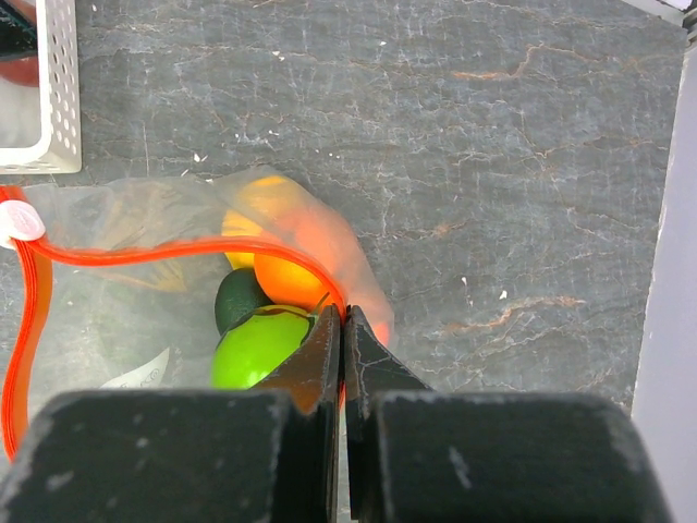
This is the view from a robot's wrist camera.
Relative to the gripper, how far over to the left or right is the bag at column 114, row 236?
Left by 20.3 cm.
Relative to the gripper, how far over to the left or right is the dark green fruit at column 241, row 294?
Left by 7.9 cm.
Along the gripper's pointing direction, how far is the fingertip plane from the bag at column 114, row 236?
Roughly 17.1 cm.
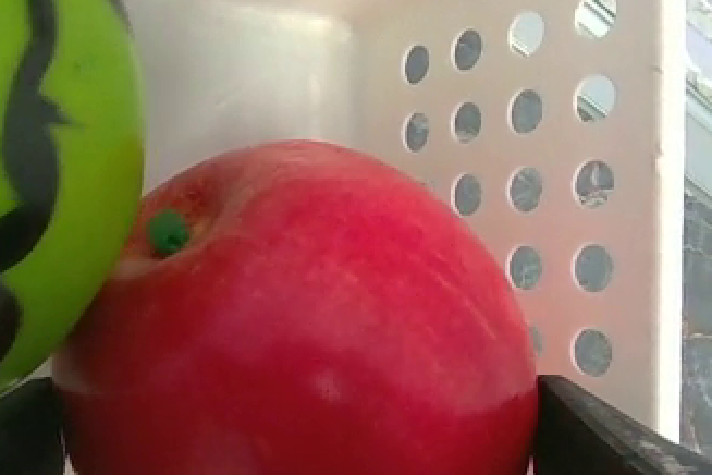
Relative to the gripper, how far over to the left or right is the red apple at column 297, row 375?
Right by 0.1 cm.
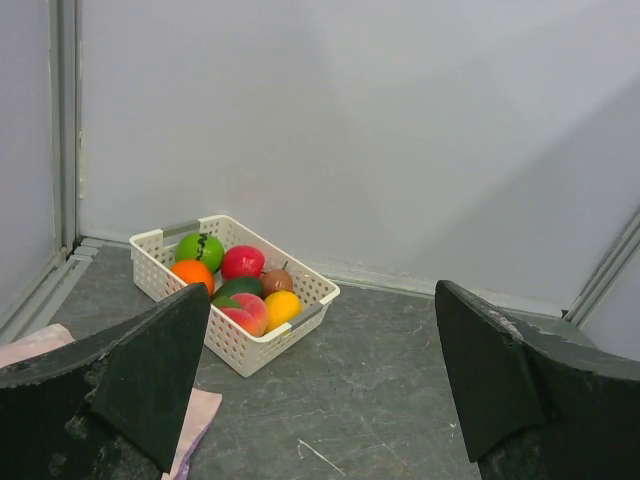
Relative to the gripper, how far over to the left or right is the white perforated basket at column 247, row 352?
Left by 10.1 cm.
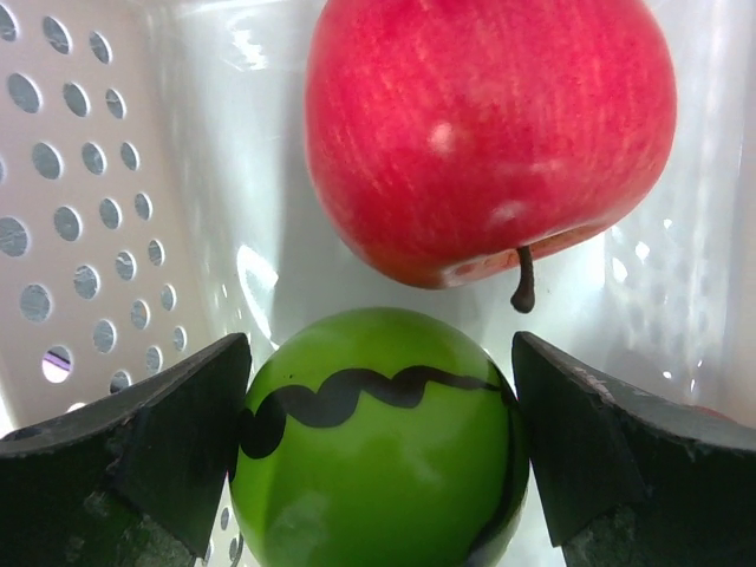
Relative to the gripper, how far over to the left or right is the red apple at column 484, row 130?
Right by 1.9 cm.
